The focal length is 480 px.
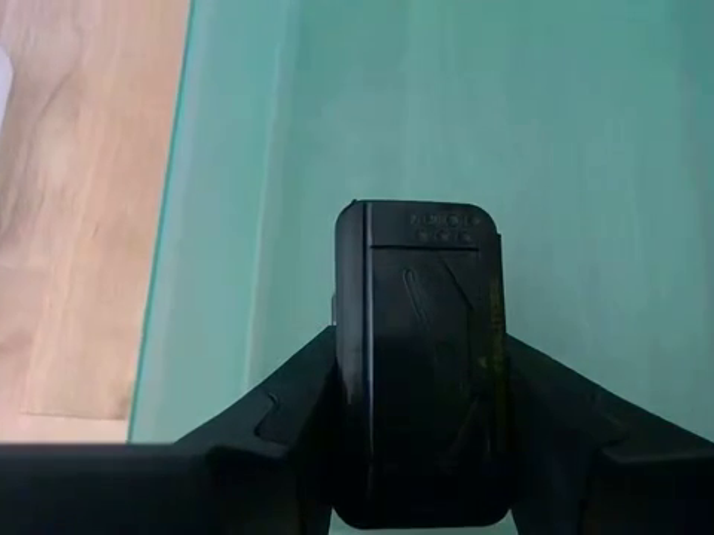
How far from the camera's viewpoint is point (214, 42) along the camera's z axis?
0.704 ft

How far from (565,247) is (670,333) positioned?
0.047 metres

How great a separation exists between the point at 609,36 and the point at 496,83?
52 mm

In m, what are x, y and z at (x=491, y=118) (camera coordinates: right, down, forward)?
(0.055, -0.061, 0.195)

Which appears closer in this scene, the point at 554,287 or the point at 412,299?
the point at 412,299

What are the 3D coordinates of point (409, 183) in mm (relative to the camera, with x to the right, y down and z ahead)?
(21, -33, 192)

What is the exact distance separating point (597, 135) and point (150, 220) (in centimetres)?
18.3

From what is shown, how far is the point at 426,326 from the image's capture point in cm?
8.4

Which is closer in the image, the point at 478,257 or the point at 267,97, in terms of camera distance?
the point at 478,257

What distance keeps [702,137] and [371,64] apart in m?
0.136

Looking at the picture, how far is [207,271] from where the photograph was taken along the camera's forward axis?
19.0 centimetres

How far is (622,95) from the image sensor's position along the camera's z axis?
0.192m

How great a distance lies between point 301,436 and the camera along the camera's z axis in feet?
0.208

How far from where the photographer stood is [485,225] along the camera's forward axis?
0.091 m

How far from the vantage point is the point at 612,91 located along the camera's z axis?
0.193 m

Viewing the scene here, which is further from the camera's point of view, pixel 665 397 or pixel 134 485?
pixel 665 397

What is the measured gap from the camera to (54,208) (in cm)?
20.3
